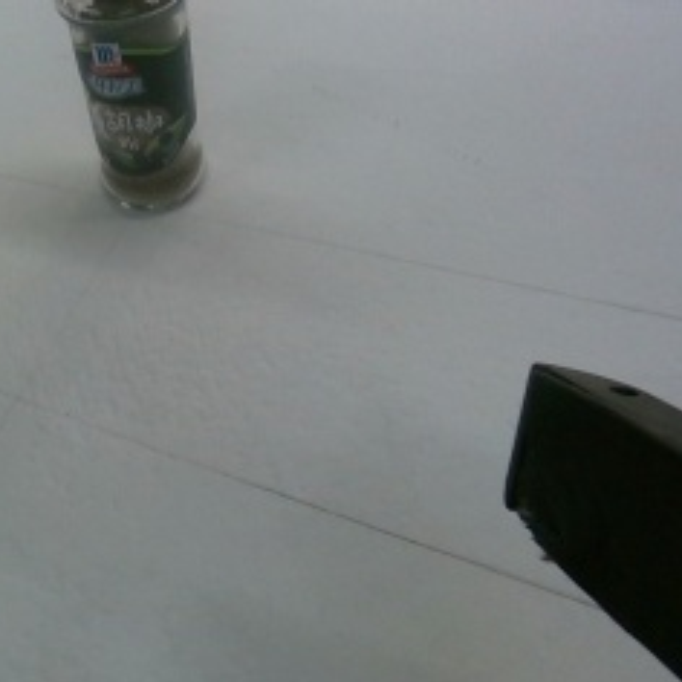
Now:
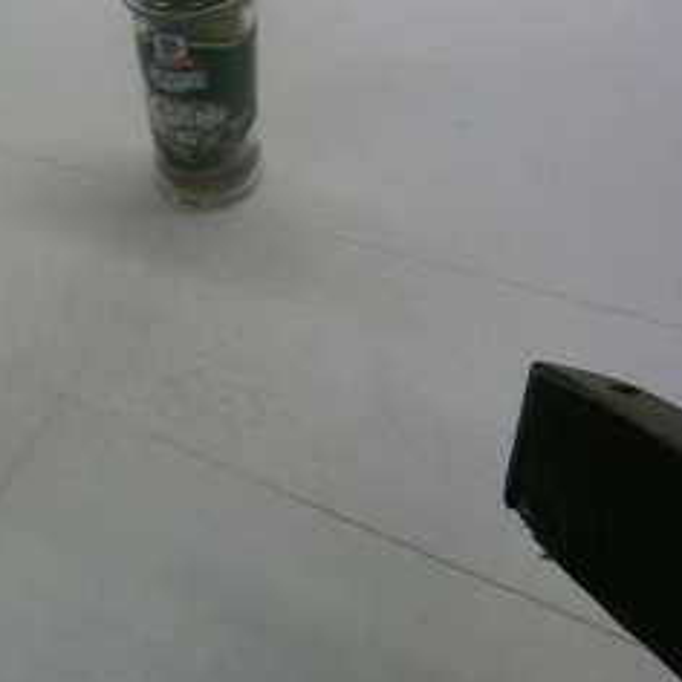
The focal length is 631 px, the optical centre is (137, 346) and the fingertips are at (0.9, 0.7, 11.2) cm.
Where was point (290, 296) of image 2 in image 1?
[236, 290]
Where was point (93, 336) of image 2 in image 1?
[46, 339]
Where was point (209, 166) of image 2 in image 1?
[153, 169]
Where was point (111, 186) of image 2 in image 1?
[59, 195]
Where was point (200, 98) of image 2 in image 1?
[139, 104]
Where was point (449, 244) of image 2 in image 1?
[385, 235]
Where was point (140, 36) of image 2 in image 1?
[77, 45]
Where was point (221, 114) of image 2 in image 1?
[160, 118]
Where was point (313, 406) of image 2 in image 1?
[261, 393]
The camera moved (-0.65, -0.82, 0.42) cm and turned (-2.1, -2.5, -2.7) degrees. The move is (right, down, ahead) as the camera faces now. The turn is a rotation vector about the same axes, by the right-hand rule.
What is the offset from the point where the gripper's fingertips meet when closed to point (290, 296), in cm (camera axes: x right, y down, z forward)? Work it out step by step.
Same point in image 1: (236, 290)
Lens distortion: small
With the camera's turn undone = (236, 290) rotated by (2.1, 2.5, 2.7) degrees = (268, 272)
Parallax in y = 272 − 296 = -24 px
Pixels from centre = 272 − 346 = -74 px
Depth = (focal length × move down − pixels from centre × move ahead) / parallax = (631 × (-0.82) − (-74) × 0.42) / (-24) = (-517.42 − (-31.08)) / (-24) = -486.34 / (-24) = 20.3 cm
Right of the camera = (x − centre x) × depth / focal length = (290 − 137) × 20.3 / 631 = 4.9 cm
Down from the camera = (y − centre y) × depth / focal length = (296 − 346) × 20.3 / 631 = -1.6 cm
Offset = (right, down, depth) − fingertips = (4.9, -1.6, 20.3) − (0.9, 0.7, 11.2) = (4.0, -2.3, 9.1) cm
Between the fingers? no
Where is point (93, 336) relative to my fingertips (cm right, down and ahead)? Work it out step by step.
Same point in image 1: (46, 339)
Lens distortion: small
With the camera's turn undone = (46, 339) rotated by (2.1, 2.5, 2.7) degrees = (75, 312)
Parallax in y = 312 − 336 = -24 px
Pixels from centre = 312 − 346 = -34 px
Depth = (focal length × move down − pixels from centre × move ahead) / parallax = (631 × (-0.82) − (-34) × 0.42) / (-24) = (-517.42 − (-14.28)) / (-24) = -503.14 / (-24) = 21.0 cm
Right of the camera = (x − centre x) × depth / focal length = (93 − 137) × 21.0 / 631 = -1.5 cm
Down from the camera = (y − centre y) × depth / focal length = (336 − 346) × 21.0 / 631 = -0.3 cm
Offset = (right, down, depth) − fingertips = (-1.5, -0.3, 21.0) − (0.9, 0.7, 11.2) = (-2.4, -1.0, 9.8) cm
Between the fingers? no
